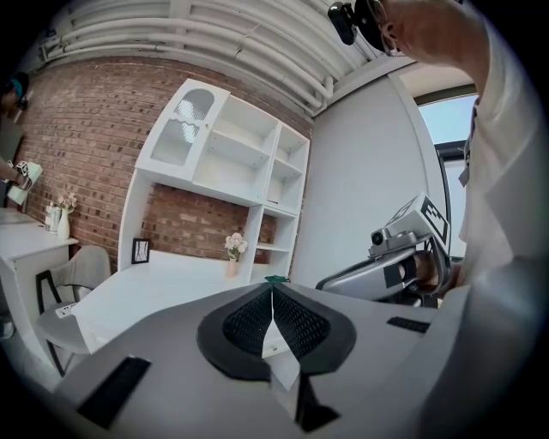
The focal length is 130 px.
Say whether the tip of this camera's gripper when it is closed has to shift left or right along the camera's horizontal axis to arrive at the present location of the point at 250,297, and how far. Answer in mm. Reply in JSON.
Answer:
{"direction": "left", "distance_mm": 22}

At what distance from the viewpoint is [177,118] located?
1.583 feet

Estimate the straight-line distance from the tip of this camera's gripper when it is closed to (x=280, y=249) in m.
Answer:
0.752

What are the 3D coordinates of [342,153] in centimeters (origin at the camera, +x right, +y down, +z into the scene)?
(66.7, -64.4, 106.9)

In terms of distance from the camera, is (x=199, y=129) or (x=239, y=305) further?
(x=199, y=129)

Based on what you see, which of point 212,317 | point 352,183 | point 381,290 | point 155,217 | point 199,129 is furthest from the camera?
point 352,183

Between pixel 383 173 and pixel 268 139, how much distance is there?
0.895m

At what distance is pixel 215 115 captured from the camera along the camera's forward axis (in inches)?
22.77

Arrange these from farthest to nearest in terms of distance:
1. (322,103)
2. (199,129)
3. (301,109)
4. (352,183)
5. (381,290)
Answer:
(301,109), (322,103), (352,183), (199,129), (381,290)

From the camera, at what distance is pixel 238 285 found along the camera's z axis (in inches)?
29.06

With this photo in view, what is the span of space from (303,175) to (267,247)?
597 millimetres

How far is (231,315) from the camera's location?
0.184ft

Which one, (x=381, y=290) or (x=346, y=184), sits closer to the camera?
(x=381, y=290)

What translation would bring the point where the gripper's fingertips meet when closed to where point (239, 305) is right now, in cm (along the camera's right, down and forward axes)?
(-2.7, -0.4, -4.5)

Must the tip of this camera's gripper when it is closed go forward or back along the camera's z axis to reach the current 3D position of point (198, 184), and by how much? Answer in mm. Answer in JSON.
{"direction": "forward", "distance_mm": 475}

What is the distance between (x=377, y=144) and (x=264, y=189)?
3.271 feet

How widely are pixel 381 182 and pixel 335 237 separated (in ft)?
1.816

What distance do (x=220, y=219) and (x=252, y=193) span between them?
0.310 metres

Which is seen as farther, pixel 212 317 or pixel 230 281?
pixel 230 281

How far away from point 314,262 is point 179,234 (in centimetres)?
111.6

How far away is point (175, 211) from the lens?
76.5cm

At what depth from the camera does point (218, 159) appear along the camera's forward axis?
84.3 cm

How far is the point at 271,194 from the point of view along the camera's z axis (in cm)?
107.9

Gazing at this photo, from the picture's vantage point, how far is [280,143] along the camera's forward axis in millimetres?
1042

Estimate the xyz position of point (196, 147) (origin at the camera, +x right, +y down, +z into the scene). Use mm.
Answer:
(-385, -369, 545)

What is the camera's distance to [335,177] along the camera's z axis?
1102mm

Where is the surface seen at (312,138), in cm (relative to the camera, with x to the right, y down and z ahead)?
(50.2, -103.4, 143.8)
